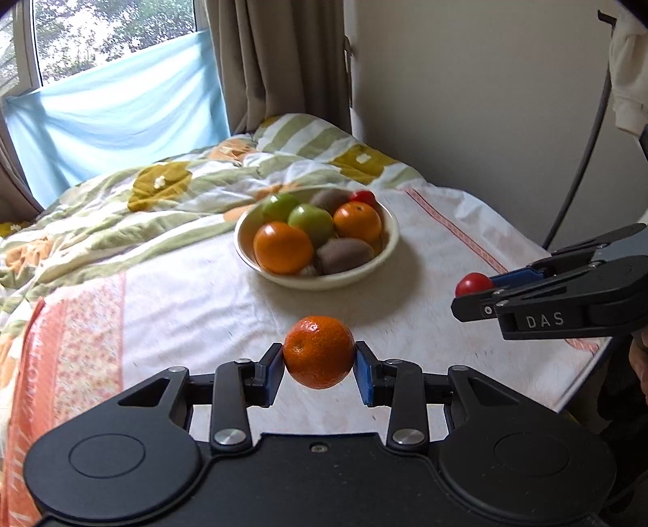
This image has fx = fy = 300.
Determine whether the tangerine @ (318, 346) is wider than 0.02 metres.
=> yes
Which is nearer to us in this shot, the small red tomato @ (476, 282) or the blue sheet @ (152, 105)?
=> the small red tomato
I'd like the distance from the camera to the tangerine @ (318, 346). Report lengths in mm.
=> 131 millimetres
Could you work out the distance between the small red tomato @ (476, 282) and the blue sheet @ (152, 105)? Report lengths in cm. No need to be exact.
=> 158 centimetres
